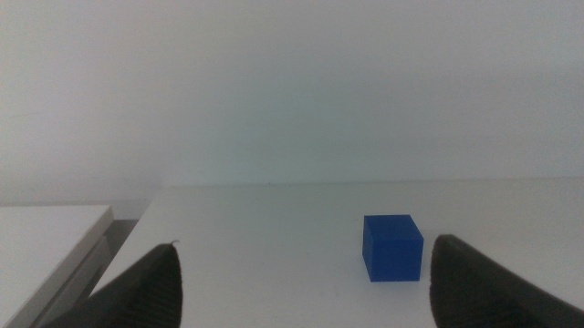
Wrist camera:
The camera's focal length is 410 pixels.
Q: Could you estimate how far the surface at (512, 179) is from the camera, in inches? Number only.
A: 25.5
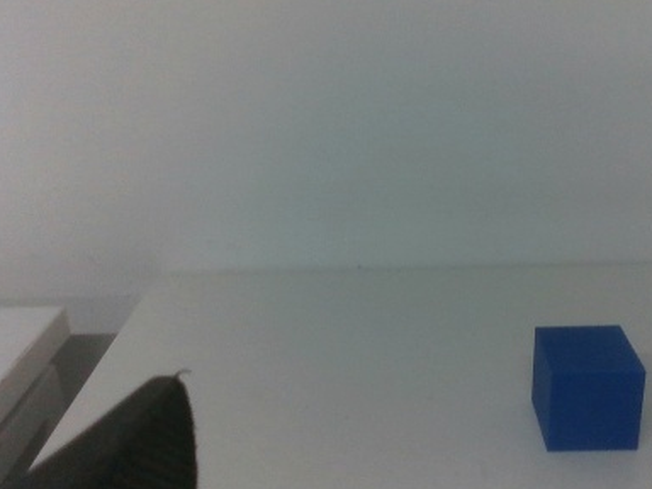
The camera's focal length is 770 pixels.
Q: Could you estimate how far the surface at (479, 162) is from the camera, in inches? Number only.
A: 24.2
